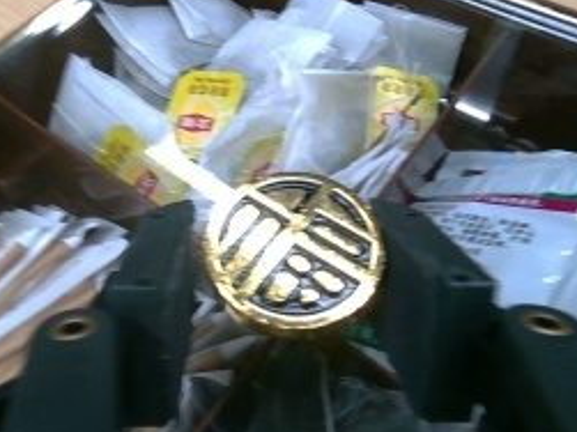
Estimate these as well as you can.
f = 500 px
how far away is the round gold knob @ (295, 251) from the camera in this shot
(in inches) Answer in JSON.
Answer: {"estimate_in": 3.6}
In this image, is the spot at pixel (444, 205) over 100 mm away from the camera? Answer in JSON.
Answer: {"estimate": true}
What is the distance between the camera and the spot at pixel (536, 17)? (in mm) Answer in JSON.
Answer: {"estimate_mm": 166}
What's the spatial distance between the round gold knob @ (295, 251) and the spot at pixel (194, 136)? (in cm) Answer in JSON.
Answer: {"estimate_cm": 8.1}
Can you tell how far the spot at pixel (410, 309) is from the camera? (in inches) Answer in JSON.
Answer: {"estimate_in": 3.2}
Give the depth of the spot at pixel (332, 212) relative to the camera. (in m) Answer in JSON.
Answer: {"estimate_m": 0.094}
